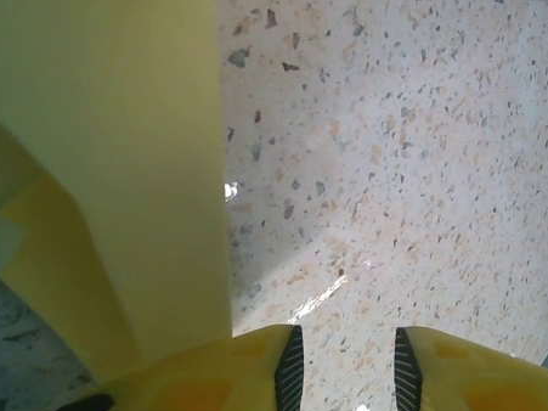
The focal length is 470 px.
Input: Work out how far the gripper fingertips are from the paper near (89, 101).
Output: 64 millimeters
